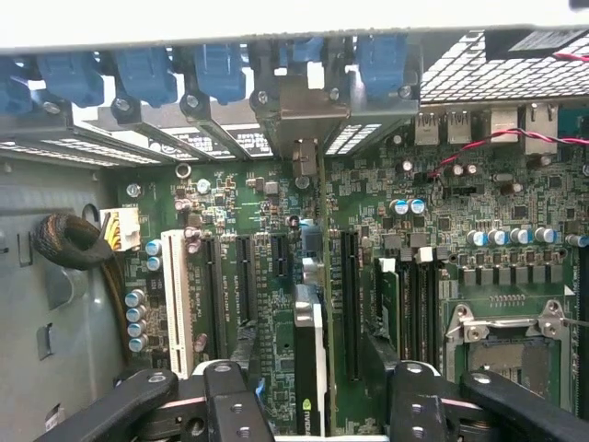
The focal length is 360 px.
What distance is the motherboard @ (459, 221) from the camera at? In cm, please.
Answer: It's about 21.6 cm away.
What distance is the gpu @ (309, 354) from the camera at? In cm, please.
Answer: It's about 14.8 cm away.
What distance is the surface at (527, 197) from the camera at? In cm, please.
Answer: It's about 21.5 cm away.
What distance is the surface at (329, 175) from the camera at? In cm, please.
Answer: It's about 21.4 cm away.
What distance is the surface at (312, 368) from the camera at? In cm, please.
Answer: It's about 14.7 cm away.
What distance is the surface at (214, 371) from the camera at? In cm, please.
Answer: It's about 10.0 cm away.
